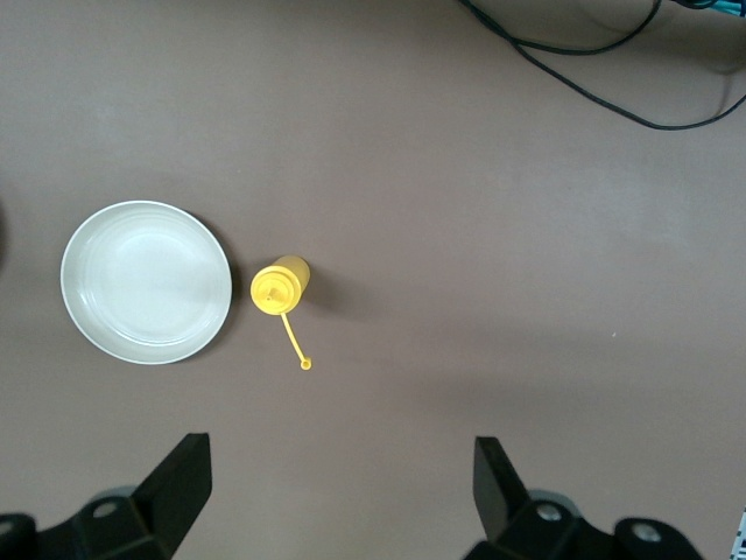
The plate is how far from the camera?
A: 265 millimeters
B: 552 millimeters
B
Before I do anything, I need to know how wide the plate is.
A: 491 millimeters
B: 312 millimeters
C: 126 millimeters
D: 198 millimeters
D
